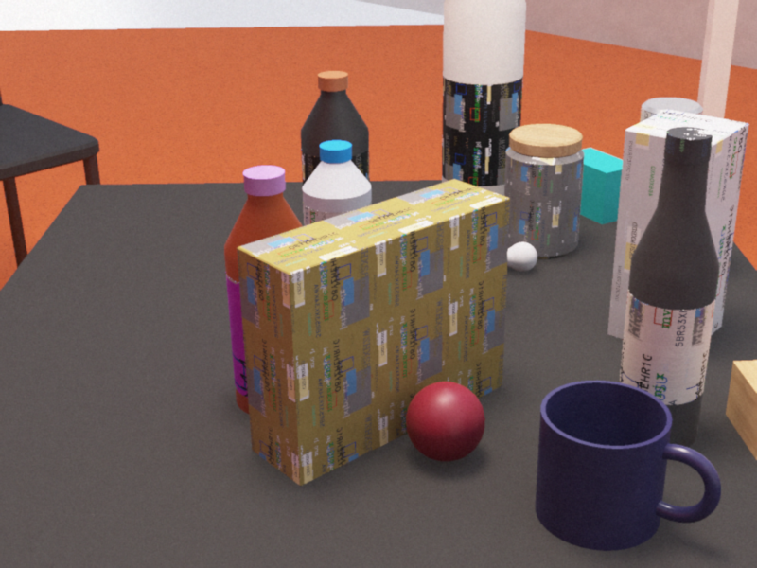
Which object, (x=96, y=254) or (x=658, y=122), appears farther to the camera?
(x=96, y=254)

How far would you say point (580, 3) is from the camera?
492.2 cm

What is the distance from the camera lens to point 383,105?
3.966 meters

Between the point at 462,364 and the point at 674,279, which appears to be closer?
the point at 674,279

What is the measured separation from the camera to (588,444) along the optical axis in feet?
2.114

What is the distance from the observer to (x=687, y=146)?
691 mm

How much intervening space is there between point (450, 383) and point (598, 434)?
10.8 cm

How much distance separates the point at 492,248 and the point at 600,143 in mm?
2818

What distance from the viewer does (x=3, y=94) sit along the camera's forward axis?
4.196m

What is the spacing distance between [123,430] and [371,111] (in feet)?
10.442

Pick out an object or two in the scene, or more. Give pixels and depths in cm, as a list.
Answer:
- bottle (674,288): 71.7 cm
- ball (445,421): 73.2 cm

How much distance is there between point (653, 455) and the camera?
0.651 m

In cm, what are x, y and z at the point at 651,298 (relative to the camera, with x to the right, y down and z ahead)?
(18.8, 1.0, 72.8)

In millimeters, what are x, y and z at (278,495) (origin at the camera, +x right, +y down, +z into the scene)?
(-69, 146, 730)

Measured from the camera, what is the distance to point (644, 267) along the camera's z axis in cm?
72.6

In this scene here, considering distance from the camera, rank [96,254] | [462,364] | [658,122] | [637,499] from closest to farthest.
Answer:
[637,499]
[462,364]
[658,122]
[96,254]

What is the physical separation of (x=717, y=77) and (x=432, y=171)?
1.159 metres

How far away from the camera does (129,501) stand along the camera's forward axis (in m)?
0.726
